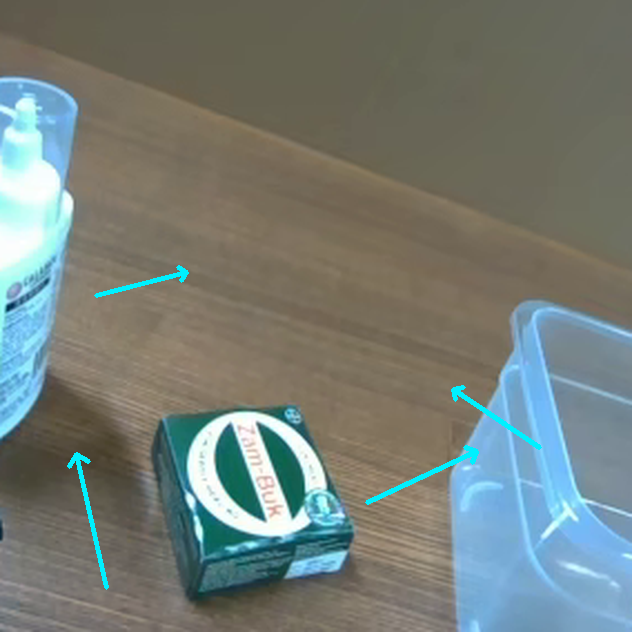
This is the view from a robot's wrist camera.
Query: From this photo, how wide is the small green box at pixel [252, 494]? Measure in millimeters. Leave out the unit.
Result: 64
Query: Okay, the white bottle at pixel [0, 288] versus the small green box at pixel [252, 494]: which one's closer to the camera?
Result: white bottle
